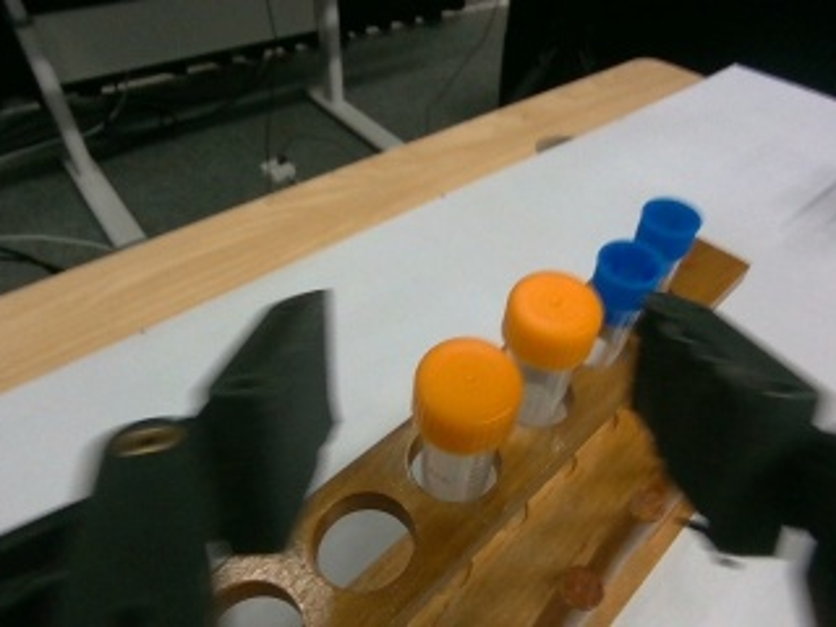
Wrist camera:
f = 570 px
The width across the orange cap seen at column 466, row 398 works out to 20 mm.
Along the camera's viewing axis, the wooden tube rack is 195 mm out.
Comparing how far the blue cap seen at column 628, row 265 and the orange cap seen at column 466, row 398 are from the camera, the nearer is the orange cap.
